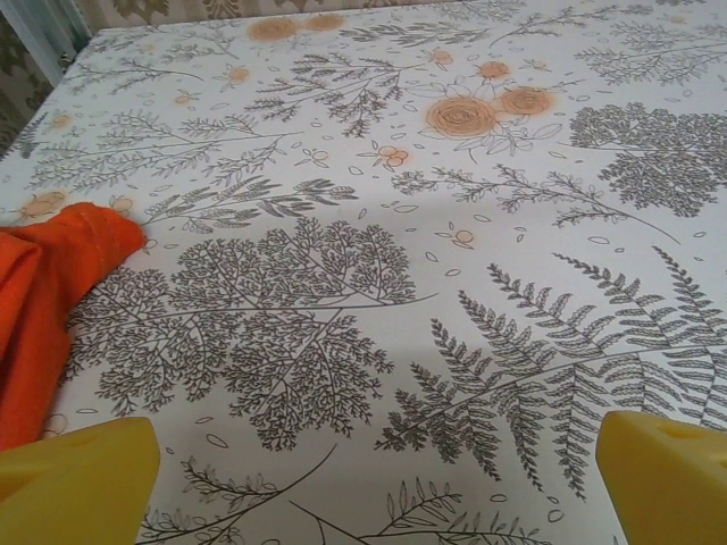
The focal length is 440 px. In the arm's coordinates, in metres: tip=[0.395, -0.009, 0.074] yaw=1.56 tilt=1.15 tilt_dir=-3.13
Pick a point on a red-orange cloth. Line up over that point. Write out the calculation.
Red-orange cloth: pixel (53, 260)
Spot straight below the gripper: (386, 500)
Offset right in the picture ≈ -0.130 m
Offset up in the picture ≈ 0.084 m
Picture right, in the arm's axes = (cos(yaw), sin(yaw)) = (cos(1.56), sin(1.56)) = (0.011, 1.000)
Picture up, in the arm's axes = (-sin(yaw), cos(yaw)) = (-1.000, 0.011)
Move = offset right × picture right + offset up × picture up = -0.130 × (0.011, 1.000) + 0.084 × (-1.000, 0.011) = (-0.085, -0.129) m
Goal = tip + move = (0.395, -0.009) + (-0.085, -0.129) = (0.310, -0.138) m
Distance to move = √((-0.085)² + (-0.129)²) = 0.154 m
Lined up before moving (within 0.02 m)? 0.154 ≥ 0.02, so no
